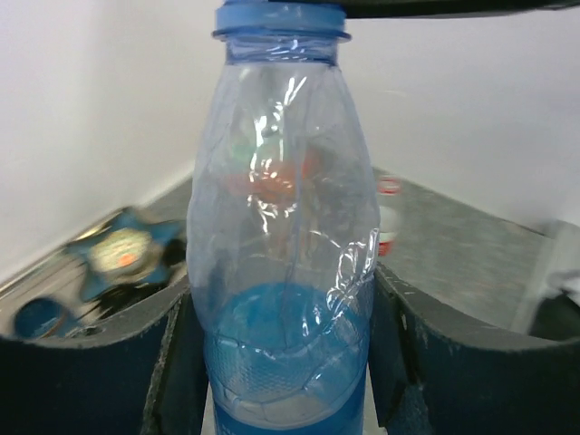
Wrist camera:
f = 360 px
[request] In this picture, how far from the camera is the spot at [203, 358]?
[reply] 8.7 cm
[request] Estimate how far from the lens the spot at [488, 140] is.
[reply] 68.2 cm
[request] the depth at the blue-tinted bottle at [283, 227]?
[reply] 8.7 cm
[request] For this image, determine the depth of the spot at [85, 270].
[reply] 61.1 cm
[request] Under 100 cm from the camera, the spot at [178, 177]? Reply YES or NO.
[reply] YES
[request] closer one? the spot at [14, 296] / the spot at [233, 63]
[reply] The spot at [233, 63]
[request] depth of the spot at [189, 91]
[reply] 77.3 cm
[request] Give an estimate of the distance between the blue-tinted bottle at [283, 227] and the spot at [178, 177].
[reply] 80.1 cm
